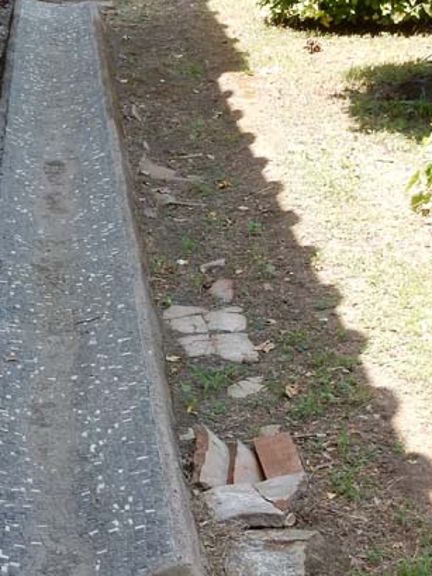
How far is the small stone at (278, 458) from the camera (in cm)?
379.2
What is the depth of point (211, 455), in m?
3.777
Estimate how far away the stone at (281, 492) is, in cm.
366.2
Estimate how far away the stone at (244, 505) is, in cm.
358.2
